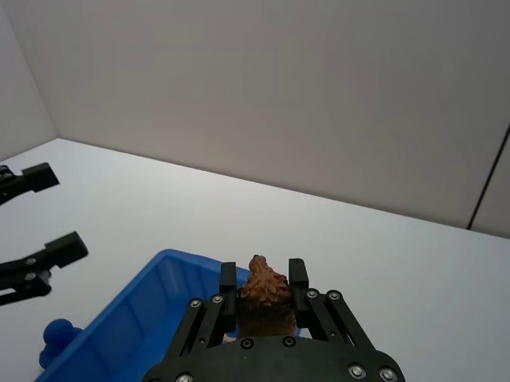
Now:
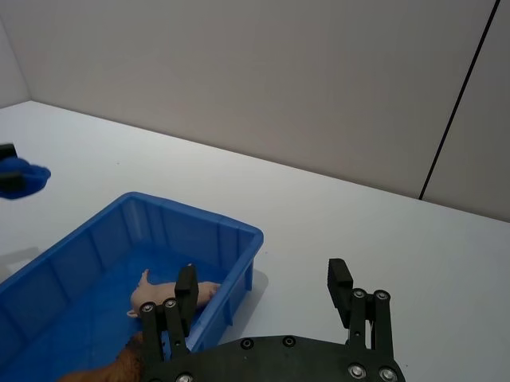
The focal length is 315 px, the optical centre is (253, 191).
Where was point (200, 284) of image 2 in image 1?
hidden
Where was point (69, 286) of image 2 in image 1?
[111, 358]
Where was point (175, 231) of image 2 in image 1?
[213, 289]
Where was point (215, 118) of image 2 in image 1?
[242, 151]
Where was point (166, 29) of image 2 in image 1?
[187, 66]
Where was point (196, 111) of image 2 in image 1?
[221, 145]
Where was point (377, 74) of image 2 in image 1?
[414, 103]
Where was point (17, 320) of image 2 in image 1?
out of view
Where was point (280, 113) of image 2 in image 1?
[310, 145]
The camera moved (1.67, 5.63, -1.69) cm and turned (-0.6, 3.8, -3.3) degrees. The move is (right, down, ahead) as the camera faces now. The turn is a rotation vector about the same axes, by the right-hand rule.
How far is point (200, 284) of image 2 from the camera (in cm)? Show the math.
Same point in image 1: hidden, so can't triangulate
Depth ≈ 31.6 cm
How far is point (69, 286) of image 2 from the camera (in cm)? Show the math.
Same point in image 1: (111, 358)
Lens distortion: small
Corrected for the turn = (111, 358) rotated by (0.6, -3.8, 3.3) degrees = (76, 350)
Disparity in y = 350 - 286 = 64 px
Pixels from centre = 350 - 191 = 159 px
Depth = (focal length × move down - pixels from centre × move ahead) / disparity = (315 × 5.63 - 159 × (-1.69)) / 64 = (1773.45 - (-268.71)) / 64 = 2042.16 / 64 = 31.9 cm
